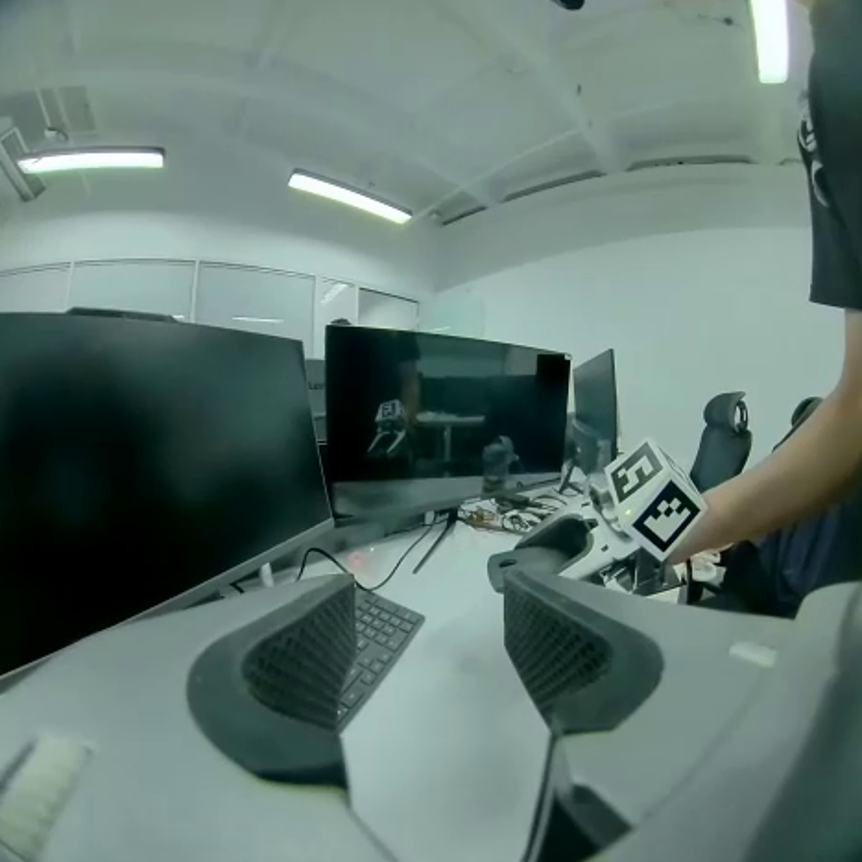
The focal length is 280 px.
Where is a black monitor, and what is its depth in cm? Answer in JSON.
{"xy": [427, 414], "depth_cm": 54.3}
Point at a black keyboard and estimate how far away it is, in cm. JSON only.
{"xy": [386, 628], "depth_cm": 35.7}
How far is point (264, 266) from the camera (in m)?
2.253
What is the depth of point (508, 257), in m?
2.932
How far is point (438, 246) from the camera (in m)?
3.621
